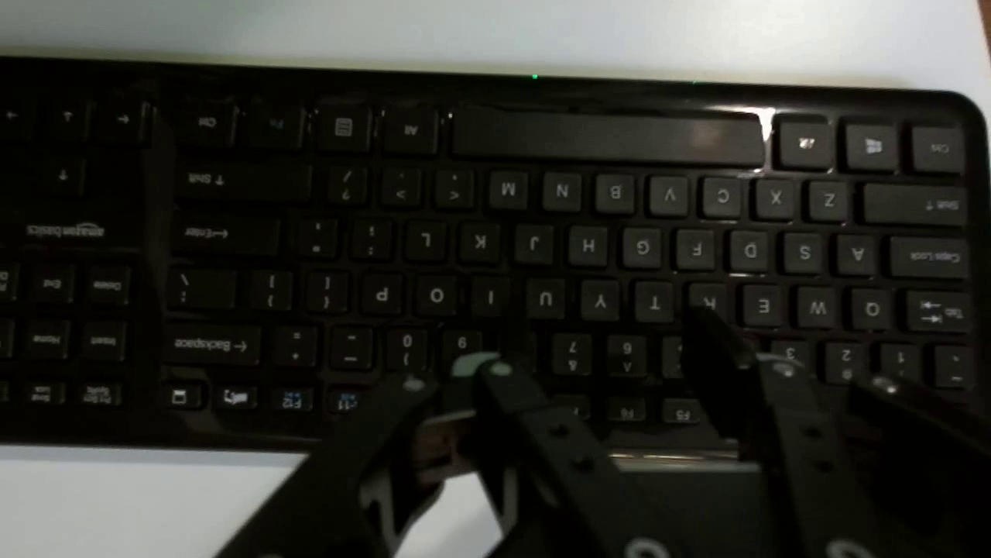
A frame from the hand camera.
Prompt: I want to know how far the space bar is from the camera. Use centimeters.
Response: 20.1 cm

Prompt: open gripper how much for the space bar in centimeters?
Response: 1.6 cm

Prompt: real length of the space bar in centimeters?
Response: 10.9 cm

